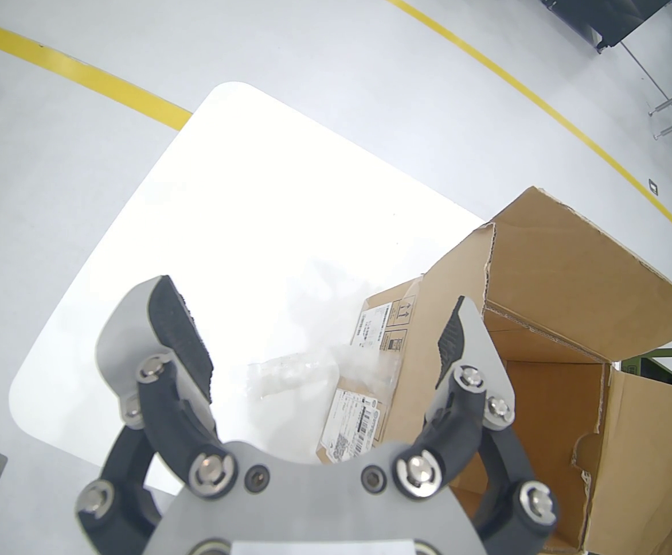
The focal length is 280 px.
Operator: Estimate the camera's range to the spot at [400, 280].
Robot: 47.6 cm
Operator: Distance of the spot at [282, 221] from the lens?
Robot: 43.2 cm
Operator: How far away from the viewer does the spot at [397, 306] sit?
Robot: 33.2 cm
